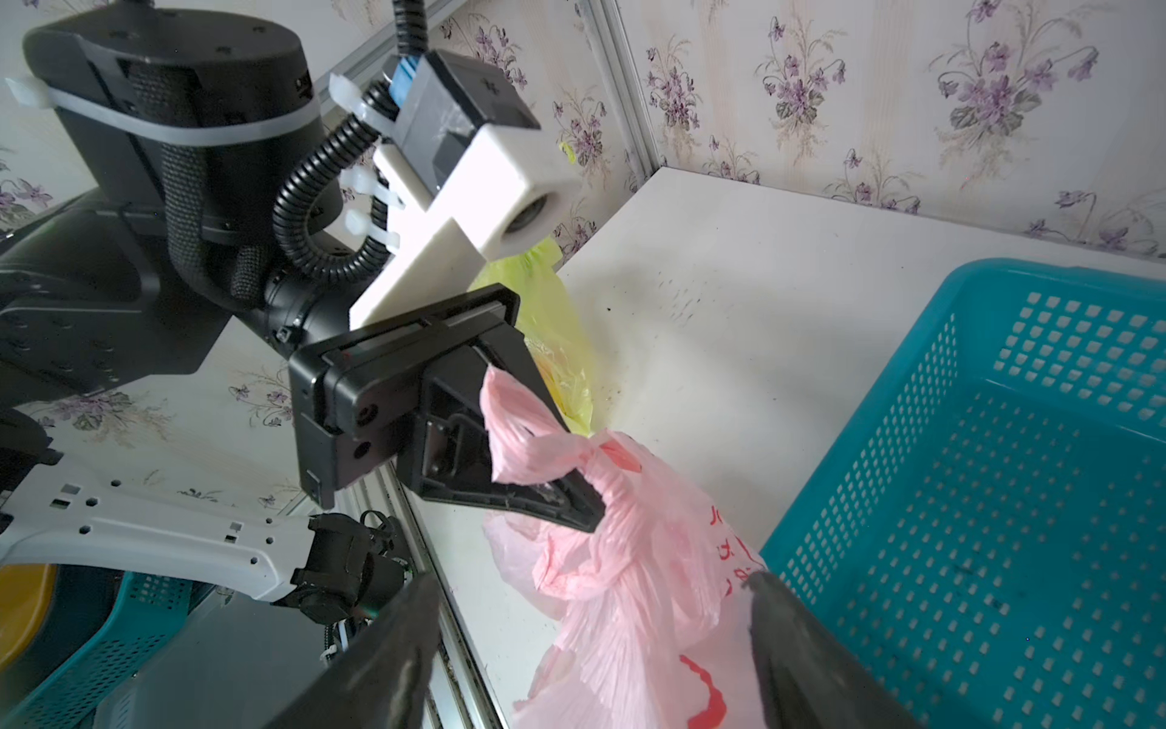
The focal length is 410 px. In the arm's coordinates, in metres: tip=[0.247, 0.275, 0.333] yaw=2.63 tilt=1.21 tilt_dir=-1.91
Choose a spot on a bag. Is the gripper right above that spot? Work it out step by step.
Bag: at (632, 569)
Going straight down, the gripper lands at: (758, 696)
Error right in the picture: about -0.008 m
Error up in the picture: about 0.020 m
Picture right, in the arm's axes = (cos(yaw), sin(yaw)) = (cos(2.63), sin(2.63)) = (-0.872, 0.490)
Picture up, in the arm's axes = (-sin(yaw), cos(yaw)) = (-0.490, -0.872)
Move = error right * picture right + error up * picture up = -0.008 * (-0.872, 0.490) + 0.020 * (-0.490, -0.872) = (-0.003, -0.021) m
New position = tip + move = (0.247, 0.275) + (-0.003, -0.021) = (0.244, 0.254) m
Length of the move = sqrt((-0.003)^2 + (-0.021)^2) = 0.021 m
Lined up (within 0.02 m)? 0.021 >= 0.02, so no
